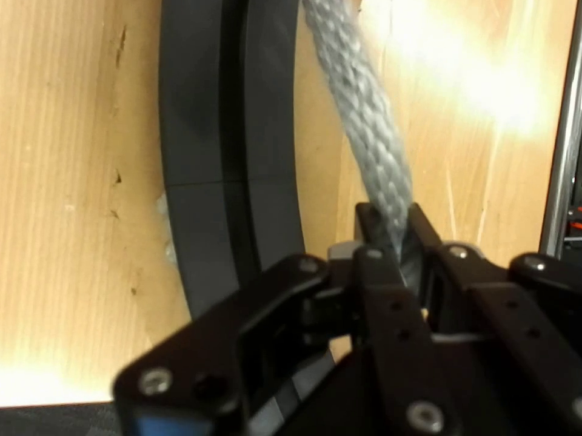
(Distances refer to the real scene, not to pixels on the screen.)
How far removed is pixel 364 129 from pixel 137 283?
5.87 inches

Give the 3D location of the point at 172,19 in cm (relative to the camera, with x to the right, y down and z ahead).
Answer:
(-5.4, -9.0, 20.6)

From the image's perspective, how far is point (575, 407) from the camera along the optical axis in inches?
2.57

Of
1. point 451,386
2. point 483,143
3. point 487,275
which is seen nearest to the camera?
point 451,386

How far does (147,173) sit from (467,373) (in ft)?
0.606

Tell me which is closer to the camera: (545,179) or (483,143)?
(483,143)

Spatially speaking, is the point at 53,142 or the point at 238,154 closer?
the point at 238,154

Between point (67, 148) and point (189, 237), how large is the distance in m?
0.105

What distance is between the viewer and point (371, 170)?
5.64 inches

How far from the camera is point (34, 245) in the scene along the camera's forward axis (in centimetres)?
26.5

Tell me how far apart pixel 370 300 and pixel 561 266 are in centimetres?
5.8

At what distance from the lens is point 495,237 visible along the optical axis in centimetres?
38.0

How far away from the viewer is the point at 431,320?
13.1 cm

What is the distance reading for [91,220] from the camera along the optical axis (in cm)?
27.3

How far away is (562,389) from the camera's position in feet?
0.224

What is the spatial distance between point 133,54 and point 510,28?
0.310 m

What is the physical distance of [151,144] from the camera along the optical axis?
0.739 feet

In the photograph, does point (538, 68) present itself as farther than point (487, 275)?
Yes

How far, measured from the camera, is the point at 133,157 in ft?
0.733

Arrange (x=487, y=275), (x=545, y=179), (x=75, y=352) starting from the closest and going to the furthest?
(x=487, y=275), (x=75, y=352), (x=545, y=179)

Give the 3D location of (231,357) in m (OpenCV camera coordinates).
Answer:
(-0.012, 0.027, 0.087)

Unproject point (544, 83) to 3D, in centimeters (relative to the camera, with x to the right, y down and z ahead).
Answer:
(22.6, -12.0, 38.4)

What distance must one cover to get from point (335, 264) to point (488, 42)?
0.317 metres
